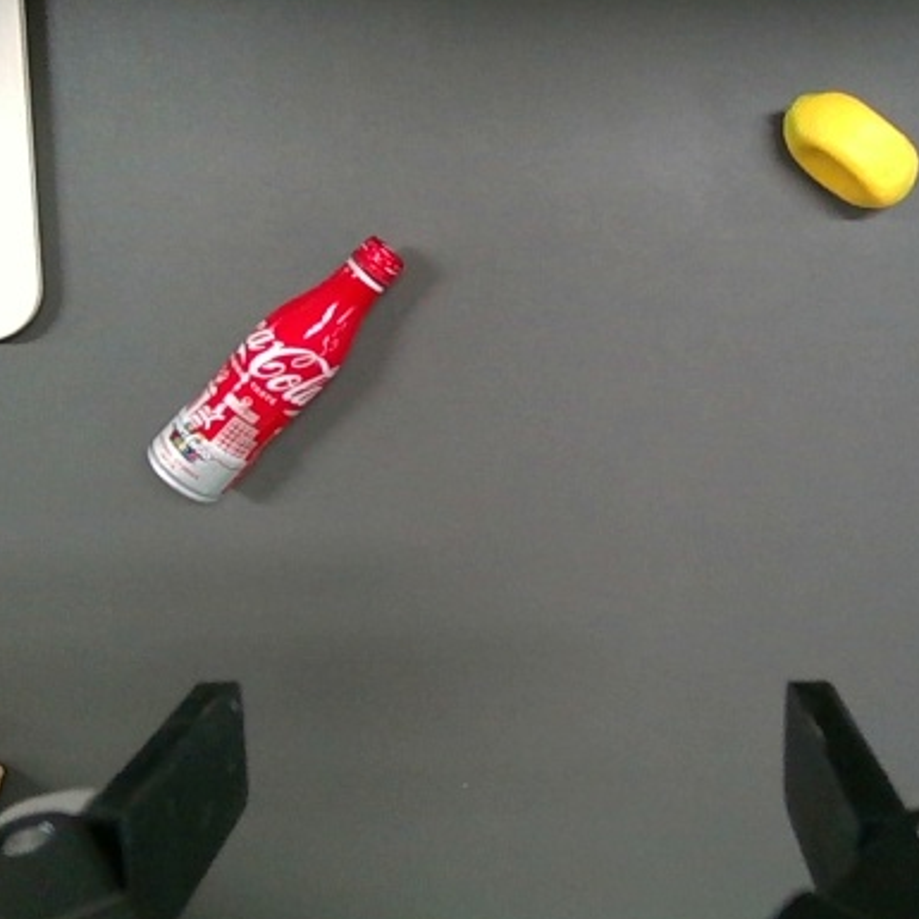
The real width of the bottle is roughly 1.9 in.
